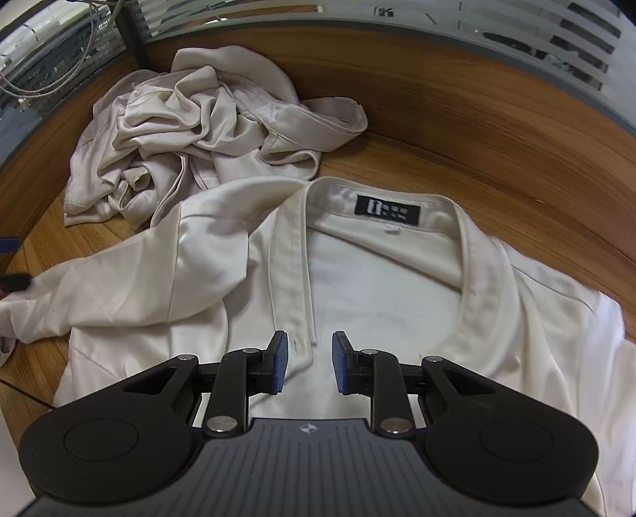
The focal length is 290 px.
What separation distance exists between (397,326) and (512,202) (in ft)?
0.62

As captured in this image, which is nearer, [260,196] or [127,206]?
[260,196]

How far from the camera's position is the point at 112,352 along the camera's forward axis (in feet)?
0.71

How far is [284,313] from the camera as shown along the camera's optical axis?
216mm

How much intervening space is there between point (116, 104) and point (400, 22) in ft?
1.34

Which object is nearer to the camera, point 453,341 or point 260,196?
point 453,341

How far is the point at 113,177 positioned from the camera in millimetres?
299

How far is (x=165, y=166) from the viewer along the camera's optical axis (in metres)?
0.30

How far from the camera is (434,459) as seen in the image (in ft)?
0.14

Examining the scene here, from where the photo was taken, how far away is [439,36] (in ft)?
0.61

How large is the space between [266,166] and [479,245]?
0.21 metres

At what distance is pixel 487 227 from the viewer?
0.24 m

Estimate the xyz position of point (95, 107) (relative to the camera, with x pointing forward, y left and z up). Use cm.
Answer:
(37.0, 39.0, 28.9)

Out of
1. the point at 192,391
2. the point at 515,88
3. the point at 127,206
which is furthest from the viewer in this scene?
the point at 127,206

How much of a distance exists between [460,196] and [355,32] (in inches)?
7.87

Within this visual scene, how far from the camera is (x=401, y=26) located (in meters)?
0.20

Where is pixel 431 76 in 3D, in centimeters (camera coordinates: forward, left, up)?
(22.5, -11.9, 18.5)
